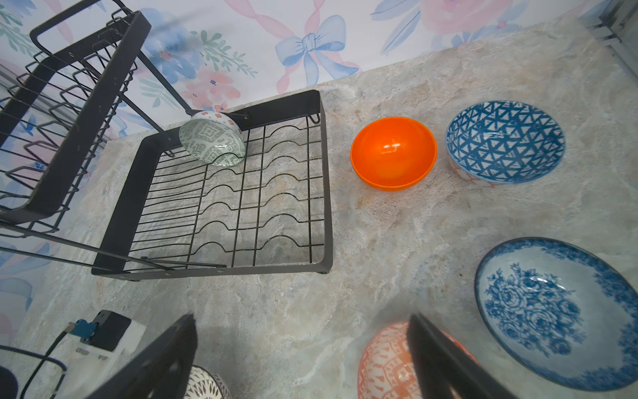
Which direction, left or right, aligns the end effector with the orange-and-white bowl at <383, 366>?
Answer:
right
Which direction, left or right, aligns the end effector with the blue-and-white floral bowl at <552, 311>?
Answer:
right
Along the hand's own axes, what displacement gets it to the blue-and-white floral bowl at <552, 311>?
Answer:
0.263 meters to the right, 0.113 meters down, 0.094 meters forward
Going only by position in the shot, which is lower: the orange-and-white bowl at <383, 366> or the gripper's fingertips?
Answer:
the orange-and-white bowl at <383, 366>
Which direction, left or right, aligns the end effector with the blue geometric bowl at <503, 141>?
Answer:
right
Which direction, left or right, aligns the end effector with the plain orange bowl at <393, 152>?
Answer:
right
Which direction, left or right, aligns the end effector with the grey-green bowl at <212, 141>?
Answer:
left
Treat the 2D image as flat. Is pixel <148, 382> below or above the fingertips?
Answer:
below
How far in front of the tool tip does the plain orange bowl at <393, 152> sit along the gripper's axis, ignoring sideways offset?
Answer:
0.271 meters
